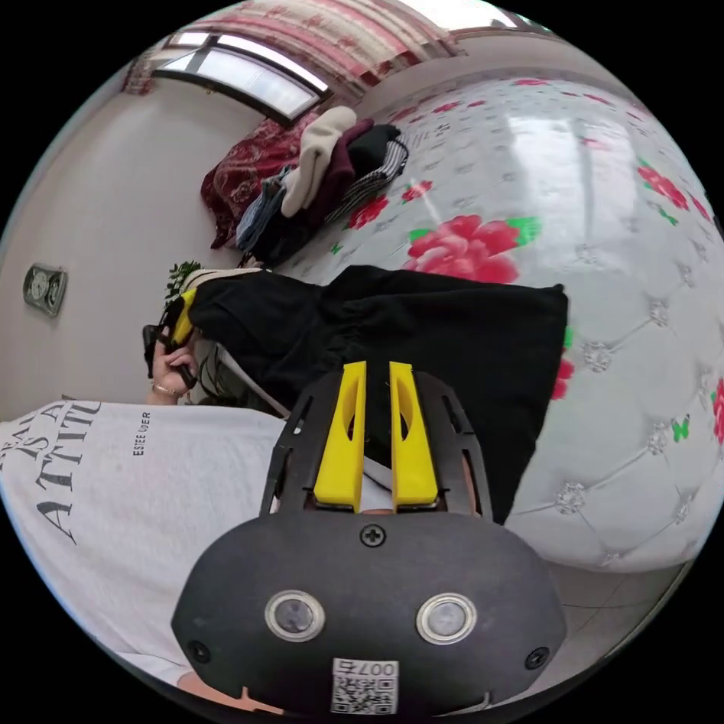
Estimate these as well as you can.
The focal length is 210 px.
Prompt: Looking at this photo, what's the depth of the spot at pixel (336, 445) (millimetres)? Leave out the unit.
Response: 74

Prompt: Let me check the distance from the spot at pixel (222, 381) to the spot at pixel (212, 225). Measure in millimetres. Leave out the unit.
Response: 1050

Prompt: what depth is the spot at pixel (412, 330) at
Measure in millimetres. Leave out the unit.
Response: 268

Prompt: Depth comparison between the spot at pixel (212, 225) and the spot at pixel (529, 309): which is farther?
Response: spot at pixel (212, 225)

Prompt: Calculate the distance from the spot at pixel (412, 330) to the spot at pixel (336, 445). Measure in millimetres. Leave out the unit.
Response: 219

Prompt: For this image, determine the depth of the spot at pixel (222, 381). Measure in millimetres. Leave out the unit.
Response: 1250

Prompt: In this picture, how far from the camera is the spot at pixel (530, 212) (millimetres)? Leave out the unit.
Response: 203

